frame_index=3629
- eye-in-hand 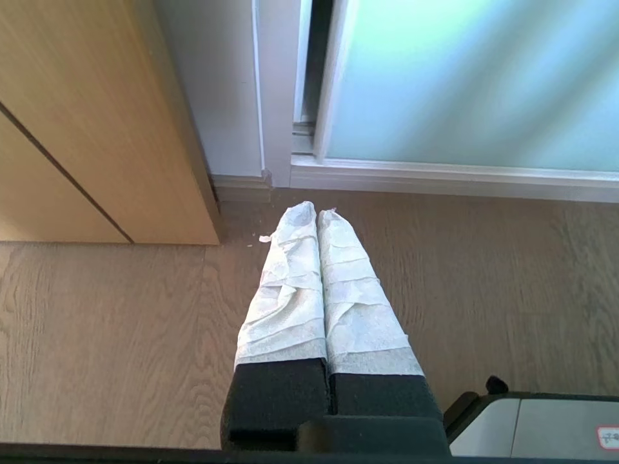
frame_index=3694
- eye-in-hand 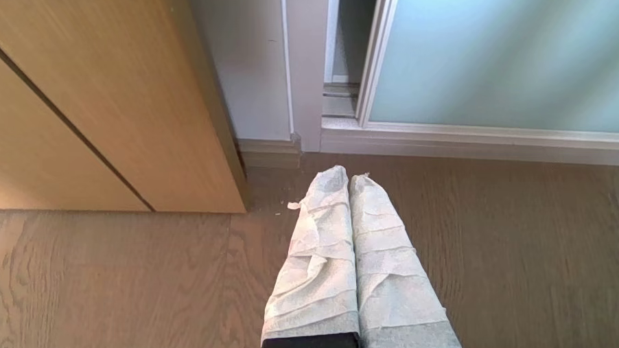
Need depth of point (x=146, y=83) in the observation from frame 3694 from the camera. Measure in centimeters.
39.9 centimetres.

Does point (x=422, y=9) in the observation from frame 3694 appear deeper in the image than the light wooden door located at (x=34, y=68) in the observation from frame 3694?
Yes.

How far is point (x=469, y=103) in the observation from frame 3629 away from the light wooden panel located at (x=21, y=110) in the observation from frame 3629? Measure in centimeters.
53.5 centimetres.

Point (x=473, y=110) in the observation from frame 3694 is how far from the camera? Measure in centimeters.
69.0 centimetres.

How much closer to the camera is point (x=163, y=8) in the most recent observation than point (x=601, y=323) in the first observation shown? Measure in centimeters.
43.0 centimetres.

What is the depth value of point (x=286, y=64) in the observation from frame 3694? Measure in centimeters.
56.6 centimetres.

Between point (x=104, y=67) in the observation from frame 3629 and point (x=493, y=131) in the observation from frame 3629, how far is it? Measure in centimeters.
55.1 centimetres.

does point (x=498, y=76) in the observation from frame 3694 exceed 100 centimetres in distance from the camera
No.

